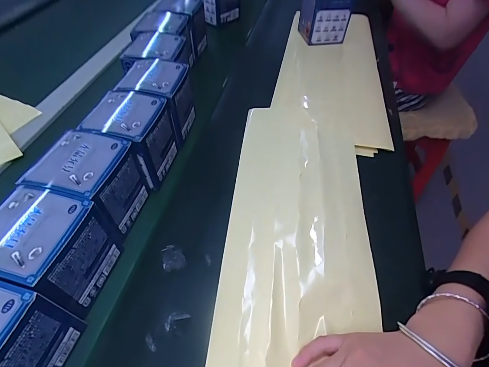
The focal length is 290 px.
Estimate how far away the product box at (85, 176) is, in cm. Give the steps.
Opposite edges: (48, 151), (146, 200)
True size ≈ 12.4 cm
Size in pixels = √((146 − 48)² + (200 − 151)²) = 110 px
Distance from the camera = focal length × true size / size in pixels = 290 × 12.4 / 110 = 32.7 cm
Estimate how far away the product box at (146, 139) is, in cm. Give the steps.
Opposite edges: (102, 98), (175, 157)
True size ≈ 12.0 cm
Size in pixels = √((175 − 102)² + (157 − 98)²) = 94 px
Distance from the camera = focal length × true size / size in pixels = 290 × 12.0 / 94 = 37.0 cm
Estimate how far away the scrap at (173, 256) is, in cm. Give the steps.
Opposite edges: (170, 244), (170, 272)
True size ≈ 3.0 cm
Size in pixels = 272 − 244 = 28 px
Distance from the camera = focal length × true size / size in pixels = 290 × 3.0 / 28 = 31.1 cm
